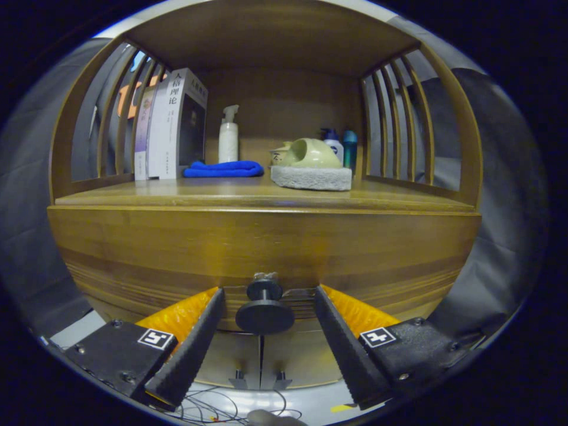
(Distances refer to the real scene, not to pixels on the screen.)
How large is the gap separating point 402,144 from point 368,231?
0.310 metres

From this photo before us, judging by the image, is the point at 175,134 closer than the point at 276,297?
No

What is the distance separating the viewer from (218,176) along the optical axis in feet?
1.005

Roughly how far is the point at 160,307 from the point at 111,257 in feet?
0.244

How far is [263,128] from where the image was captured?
435 millimetres

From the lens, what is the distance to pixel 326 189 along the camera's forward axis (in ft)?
0.551

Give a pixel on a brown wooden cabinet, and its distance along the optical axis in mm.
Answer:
(264,248), 127 mm

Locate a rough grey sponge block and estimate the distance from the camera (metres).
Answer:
(310, 177), 0.165 metres

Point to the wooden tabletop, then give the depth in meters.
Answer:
[122,199], 0.112 meters

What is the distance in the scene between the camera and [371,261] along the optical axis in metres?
0.140

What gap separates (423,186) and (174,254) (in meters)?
0.363

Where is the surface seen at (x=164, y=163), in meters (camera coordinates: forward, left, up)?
(0.281, 0.211, 0.105)

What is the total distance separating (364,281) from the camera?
0.475ft

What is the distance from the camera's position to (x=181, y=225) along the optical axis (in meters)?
0.117

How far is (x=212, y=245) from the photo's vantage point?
124 mm

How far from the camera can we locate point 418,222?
0.134 meters

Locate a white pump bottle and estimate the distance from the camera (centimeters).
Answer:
[228,136], 38.7 centimeters

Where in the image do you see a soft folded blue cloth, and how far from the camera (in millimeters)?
(224, 169), 316 millimeters

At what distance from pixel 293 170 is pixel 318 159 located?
26 mm

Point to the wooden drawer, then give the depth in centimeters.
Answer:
(181, 254), 12.3 centimeters

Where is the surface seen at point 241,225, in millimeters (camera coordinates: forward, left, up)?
(122, 27, -9)

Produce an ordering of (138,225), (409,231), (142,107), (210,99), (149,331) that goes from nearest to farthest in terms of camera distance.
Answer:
(149,331)
(138,225)
(409,231)
(142,107)
(210,99)

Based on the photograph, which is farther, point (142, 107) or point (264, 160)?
point (264, 160)
